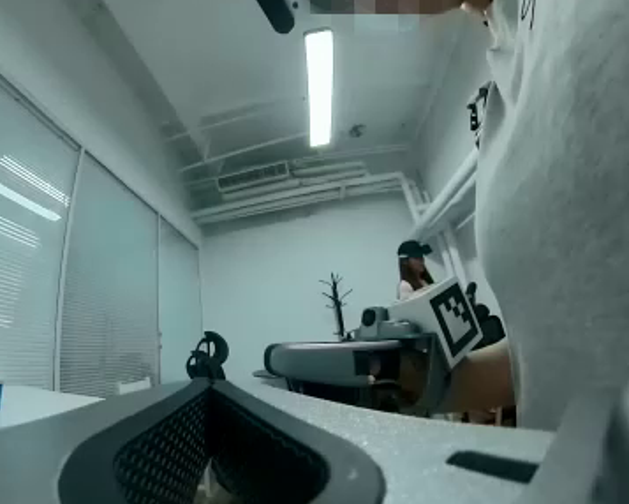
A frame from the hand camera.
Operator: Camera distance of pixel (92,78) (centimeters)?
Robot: It's 132.8 cm away.
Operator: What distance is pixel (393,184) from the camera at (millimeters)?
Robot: 3579 mm from the camera.
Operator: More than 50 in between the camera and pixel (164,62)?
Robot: Yes
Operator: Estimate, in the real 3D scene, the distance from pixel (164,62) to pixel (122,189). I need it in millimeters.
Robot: Close to 1218 mm.
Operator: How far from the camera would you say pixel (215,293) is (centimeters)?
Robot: 319.7 cm from the camera.
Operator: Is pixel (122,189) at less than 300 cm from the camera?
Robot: Yes
